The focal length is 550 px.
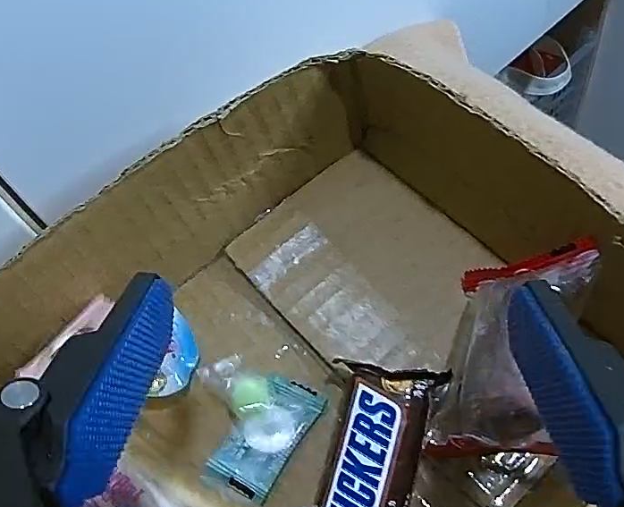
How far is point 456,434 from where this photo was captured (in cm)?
15.9

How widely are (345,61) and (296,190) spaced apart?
62 millimetres

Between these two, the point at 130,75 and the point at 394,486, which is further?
the point at 130,75

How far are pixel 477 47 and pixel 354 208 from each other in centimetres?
22.9

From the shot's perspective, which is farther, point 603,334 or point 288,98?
point 288,98

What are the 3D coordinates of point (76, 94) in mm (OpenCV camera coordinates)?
(-97, -61, 203)

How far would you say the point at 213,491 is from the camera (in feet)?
0.522

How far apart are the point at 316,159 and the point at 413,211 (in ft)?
0.152

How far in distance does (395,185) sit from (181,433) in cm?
13.4

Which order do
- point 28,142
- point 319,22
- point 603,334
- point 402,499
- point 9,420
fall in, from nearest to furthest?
point 9,420 → point 402,499 → point 603,334 → point 28,142 → point 319,22

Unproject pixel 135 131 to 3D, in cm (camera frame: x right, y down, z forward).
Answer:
(-8.0, -5.3, 23.6)

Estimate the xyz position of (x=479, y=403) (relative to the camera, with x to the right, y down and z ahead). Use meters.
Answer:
(0.048, 0.046, 0.154)

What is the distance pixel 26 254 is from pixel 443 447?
152 mm

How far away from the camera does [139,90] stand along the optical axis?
0.223 metres

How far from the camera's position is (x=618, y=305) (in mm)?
161

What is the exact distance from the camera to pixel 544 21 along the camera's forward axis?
1.405 feet

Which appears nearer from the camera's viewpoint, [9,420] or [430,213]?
[9,420]

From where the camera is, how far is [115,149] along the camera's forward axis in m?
0.236

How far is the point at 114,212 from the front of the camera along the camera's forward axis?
7.42 inches

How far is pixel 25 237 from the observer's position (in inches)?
8.86

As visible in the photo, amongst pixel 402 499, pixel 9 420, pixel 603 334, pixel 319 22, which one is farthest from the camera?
pixel 319 22

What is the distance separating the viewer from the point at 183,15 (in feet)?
0.692

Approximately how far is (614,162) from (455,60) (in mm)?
108
